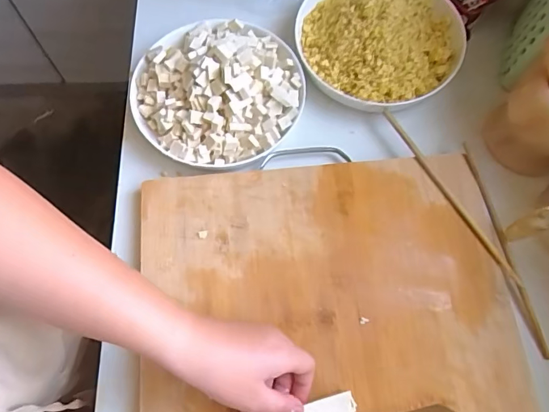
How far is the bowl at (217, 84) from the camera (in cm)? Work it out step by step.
Edges: (129, 93), (306, 93)
Physical size ~ 20.2 cm
Size in pixels = 306 - 129 = 177 px
Focal length ~ 450 px
Depth = focal length * physical size / size in pixels = 450 * 20.2 / 177 = 51.4 cm
